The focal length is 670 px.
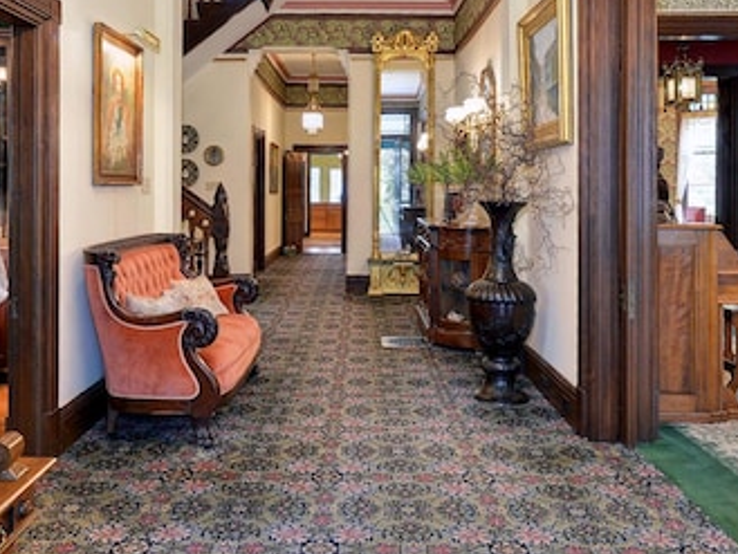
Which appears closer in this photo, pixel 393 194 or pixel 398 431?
pixel 398 431

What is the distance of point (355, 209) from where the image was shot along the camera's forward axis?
8666mm

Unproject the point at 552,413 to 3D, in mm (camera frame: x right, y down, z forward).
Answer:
(1084, 788, 4138)

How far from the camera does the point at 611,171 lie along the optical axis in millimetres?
3593

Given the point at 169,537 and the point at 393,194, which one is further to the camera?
the point at 393,194

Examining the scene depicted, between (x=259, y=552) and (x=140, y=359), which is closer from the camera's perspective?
(x=259, y=552)

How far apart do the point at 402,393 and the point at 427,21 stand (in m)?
5.66

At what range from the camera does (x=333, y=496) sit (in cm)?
300

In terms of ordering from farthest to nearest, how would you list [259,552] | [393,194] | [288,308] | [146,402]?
[393,194] > [288,308] > [146,402] > [259,552]

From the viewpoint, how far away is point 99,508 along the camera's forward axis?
287cm

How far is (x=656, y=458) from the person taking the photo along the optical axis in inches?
139

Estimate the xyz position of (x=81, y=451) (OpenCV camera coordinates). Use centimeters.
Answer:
(-147, 88, 348)

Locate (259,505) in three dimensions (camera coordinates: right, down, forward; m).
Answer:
(-0.46, 0.94, 2.90)

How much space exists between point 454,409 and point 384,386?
24.0 inches

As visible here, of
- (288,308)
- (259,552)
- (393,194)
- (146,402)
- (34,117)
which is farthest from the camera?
(393,194)

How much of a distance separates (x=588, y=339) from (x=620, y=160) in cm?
98

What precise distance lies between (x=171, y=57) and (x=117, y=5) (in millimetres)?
868

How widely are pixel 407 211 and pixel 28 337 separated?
23.0ft

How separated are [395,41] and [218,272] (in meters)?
3.68

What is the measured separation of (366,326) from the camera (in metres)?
6.65

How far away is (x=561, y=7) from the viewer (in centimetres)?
372

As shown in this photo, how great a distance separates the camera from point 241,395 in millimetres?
4375

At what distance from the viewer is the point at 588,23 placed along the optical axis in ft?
11.5
